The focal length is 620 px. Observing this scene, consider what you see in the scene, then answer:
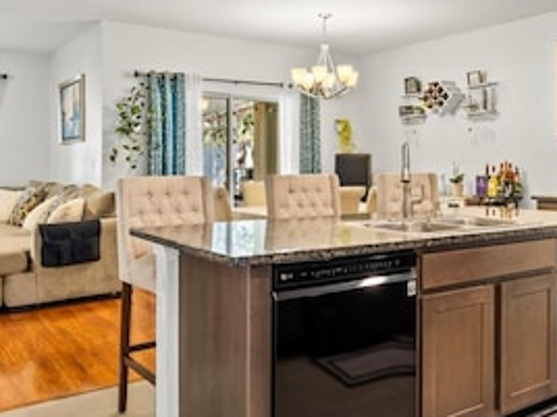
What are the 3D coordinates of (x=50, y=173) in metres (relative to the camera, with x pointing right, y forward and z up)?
(-2.89, 8.39, 0.48)

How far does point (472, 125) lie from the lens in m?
6.41

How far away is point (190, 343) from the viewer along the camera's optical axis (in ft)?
7.84

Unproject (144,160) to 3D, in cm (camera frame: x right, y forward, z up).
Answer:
(-136, 661, 51)

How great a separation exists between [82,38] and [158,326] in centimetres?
524

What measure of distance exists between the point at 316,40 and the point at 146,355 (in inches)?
178

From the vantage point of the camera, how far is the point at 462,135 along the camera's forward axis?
6.54 meters

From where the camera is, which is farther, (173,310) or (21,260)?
(21,260)

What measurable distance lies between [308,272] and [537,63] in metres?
4.62

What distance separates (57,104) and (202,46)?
2.29 m

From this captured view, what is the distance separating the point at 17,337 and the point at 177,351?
2399 mm

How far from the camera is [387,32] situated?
21.5 ft

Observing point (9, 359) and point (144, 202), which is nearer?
point (144, 202)

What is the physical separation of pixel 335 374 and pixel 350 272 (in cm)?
34

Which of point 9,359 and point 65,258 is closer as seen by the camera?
point 9,359

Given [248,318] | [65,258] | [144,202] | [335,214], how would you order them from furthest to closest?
[65,258]
[335,214]
[144,202]
[248,318]

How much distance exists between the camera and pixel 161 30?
21.5 ft

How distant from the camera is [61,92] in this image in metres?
7.72

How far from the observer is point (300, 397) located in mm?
2066

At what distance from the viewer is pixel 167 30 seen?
659cm

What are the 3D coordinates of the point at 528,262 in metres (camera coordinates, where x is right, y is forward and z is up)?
(1.11, 2.64, -0.24)

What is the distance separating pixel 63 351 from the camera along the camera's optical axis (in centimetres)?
409

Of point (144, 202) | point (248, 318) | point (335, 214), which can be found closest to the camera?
point (248, 318)
